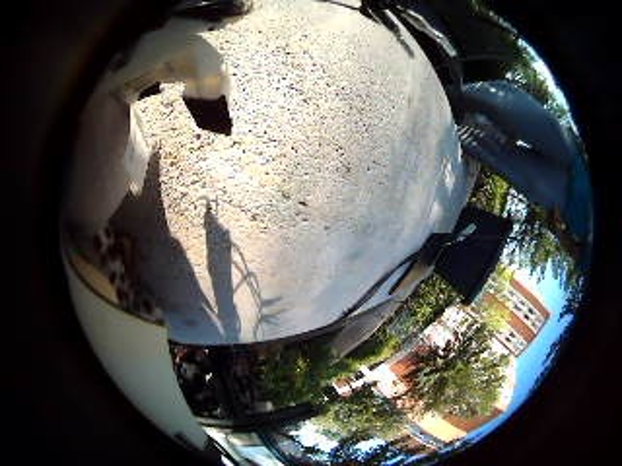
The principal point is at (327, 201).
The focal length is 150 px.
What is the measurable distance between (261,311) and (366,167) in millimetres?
224

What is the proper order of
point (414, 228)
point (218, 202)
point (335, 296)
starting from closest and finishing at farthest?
1. point (218, 202)
2. point (335, 296)
3. point (414, 228)

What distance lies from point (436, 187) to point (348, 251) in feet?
0.820

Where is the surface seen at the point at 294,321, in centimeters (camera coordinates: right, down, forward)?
(-5.3, 19.1, 22.4)

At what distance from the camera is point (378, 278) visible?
297 millimetres

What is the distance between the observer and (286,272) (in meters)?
0.155

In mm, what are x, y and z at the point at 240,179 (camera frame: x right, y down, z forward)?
(-59, -25, 93)

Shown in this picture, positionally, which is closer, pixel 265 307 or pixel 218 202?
pixel 218 202

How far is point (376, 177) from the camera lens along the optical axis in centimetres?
15.9

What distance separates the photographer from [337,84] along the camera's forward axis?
3.70 inches

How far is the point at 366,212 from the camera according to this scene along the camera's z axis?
6.90 inches

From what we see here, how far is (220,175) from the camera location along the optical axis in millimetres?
85

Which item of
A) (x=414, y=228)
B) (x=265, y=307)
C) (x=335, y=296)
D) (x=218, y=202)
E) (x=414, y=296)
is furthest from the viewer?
(x=414, y=296)

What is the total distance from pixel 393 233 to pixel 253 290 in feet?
0.740

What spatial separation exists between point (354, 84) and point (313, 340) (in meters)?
2.456

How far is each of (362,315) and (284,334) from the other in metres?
2.345

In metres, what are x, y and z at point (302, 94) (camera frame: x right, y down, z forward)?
(-0.016, -0.088, 0.087)

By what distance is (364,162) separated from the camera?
0.464 ft

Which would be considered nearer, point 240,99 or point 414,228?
point 240,99

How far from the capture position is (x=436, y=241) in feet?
1.338

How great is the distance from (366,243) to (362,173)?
0.105 meters

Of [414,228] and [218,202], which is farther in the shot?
[414,228]

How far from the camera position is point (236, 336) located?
0.570ft
